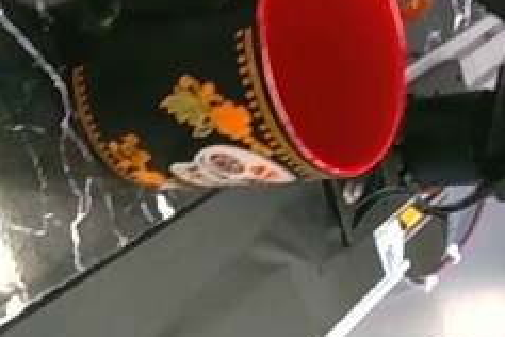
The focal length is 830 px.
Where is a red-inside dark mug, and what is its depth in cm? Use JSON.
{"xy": [252, 75], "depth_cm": 30.6}
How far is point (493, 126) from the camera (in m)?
0.497
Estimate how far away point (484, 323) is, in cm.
68.5
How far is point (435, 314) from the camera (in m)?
0.623
